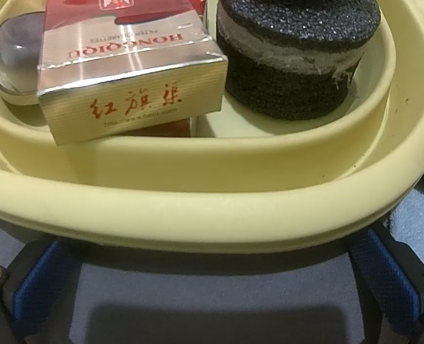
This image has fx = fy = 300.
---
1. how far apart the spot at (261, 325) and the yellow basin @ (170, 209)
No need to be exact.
6 cm
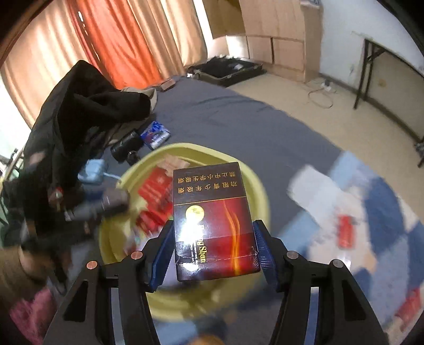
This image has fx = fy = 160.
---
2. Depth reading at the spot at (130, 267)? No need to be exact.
7 cm
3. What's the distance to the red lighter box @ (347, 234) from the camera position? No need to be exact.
16 cm
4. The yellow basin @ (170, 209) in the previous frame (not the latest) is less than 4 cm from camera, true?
no
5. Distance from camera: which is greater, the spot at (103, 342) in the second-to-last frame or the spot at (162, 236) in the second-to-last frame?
the spot at (103, 342) in the second-to-last frame
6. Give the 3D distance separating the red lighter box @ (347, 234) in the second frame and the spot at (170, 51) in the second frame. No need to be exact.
229 cm
